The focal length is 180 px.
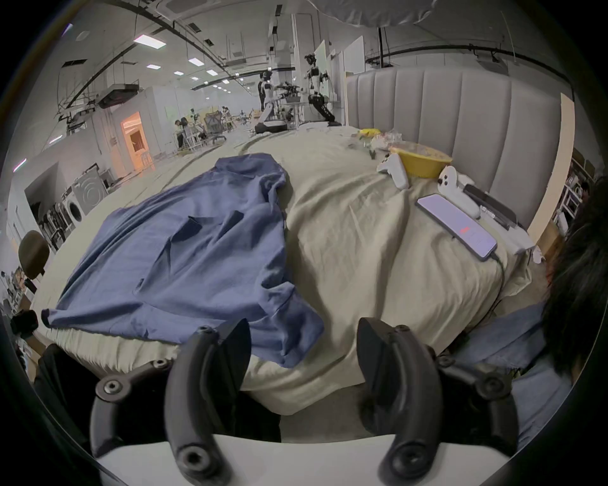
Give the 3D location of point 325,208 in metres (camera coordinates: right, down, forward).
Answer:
(0.034, -0.055, 0.279)

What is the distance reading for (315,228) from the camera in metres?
0.24

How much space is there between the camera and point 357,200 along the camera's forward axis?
0.968 feet

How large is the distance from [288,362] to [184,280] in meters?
0.16

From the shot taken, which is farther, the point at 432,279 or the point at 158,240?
the point at 158,240

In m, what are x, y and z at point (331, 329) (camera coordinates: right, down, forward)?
(0.024, 0.076, 0.145)

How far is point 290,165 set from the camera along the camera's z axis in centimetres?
44.5

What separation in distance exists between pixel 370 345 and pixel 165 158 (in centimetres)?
699.9

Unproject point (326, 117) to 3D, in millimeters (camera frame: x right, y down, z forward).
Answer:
(348, -2008, 2415)

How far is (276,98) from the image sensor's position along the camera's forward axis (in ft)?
9.62

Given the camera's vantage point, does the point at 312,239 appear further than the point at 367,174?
No

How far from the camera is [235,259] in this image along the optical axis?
0.665 feet

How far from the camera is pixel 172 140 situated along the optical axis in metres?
4.73

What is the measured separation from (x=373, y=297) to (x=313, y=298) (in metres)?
0.06

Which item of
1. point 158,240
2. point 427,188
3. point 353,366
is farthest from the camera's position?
point 427,188

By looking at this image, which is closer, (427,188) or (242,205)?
(242,205)

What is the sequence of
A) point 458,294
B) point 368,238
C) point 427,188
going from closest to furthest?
1. point 458,294
2. point 368,238
3. point 427,188

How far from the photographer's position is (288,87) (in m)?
1.98

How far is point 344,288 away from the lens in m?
0.17

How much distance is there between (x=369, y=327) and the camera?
0.09m

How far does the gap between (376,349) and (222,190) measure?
0.38 metres

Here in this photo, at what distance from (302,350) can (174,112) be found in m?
7.98

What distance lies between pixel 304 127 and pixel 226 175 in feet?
8.65
